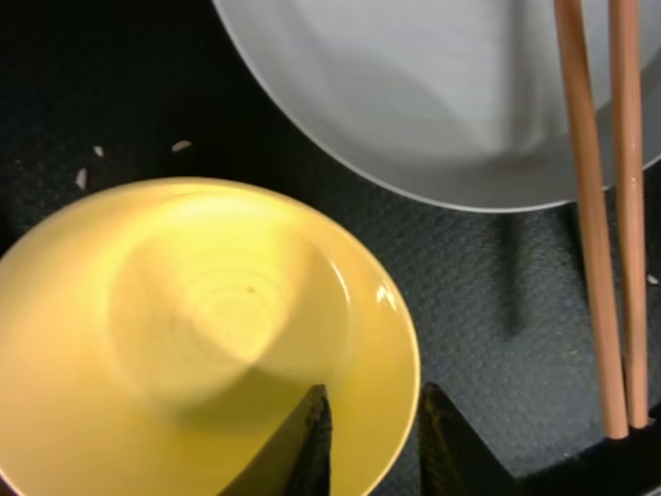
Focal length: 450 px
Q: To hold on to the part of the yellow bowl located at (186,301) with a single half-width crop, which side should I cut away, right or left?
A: right
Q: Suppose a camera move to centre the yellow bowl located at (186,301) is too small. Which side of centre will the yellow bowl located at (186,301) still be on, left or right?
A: left
